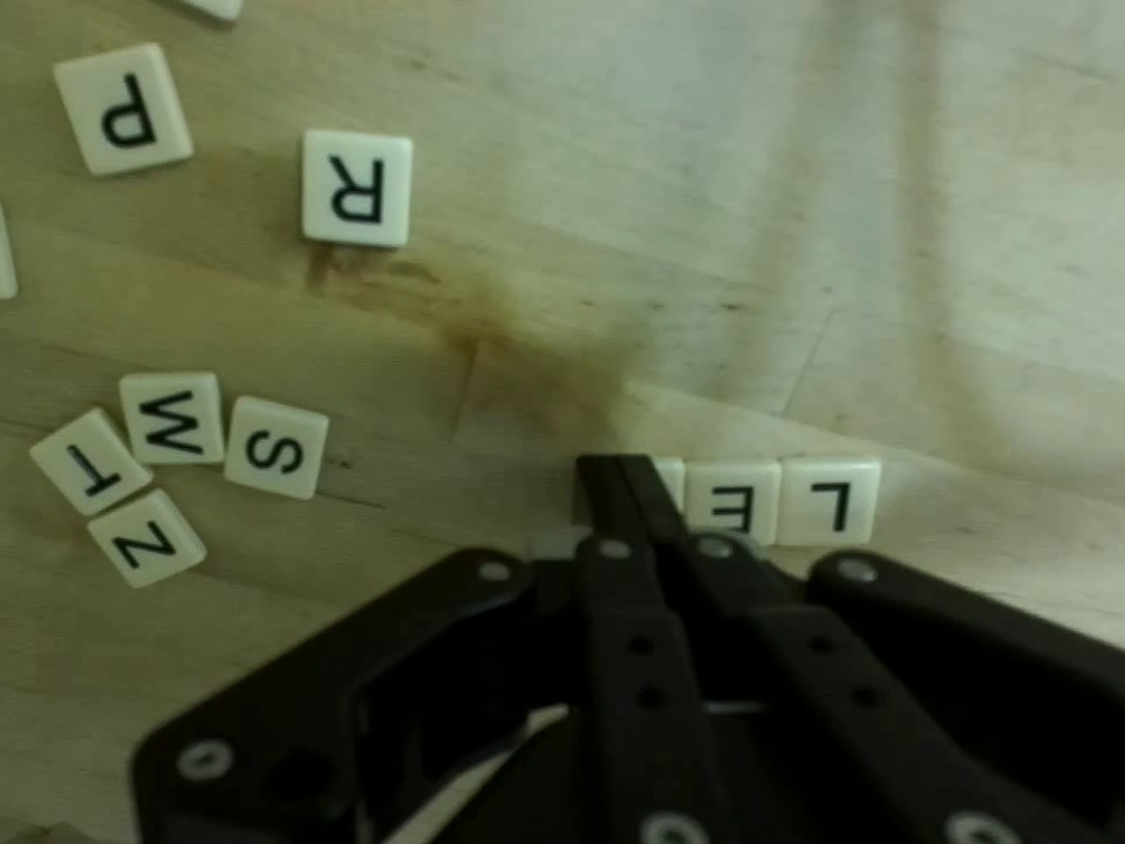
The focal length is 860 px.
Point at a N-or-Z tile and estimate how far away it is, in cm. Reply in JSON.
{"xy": [148, 538], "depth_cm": 18.5}
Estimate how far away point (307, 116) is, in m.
0.148
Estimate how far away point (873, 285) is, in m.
0.155
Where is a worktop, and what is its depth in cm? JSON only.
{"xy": [1045, 270], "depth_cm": 15.2}
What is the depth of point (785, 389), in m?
0.165
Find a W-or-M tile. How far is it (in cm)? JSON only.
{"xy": [171, 417], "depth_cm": 17.1}
